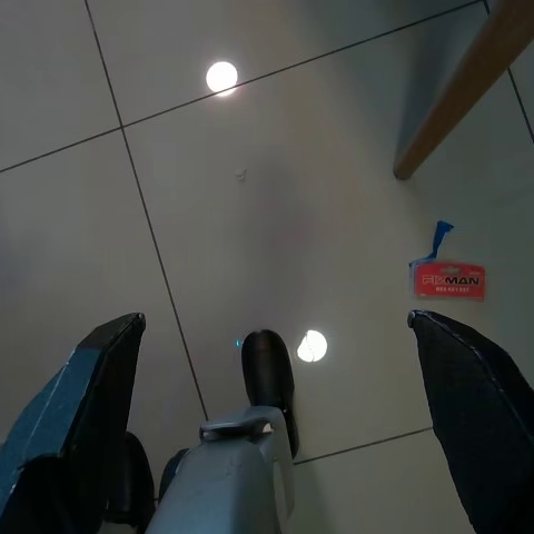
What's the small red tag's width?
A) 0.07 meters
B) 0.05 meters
B) 0.05 meters
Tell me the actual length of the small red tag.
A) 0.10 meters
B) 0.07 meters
A) 0.10 meters
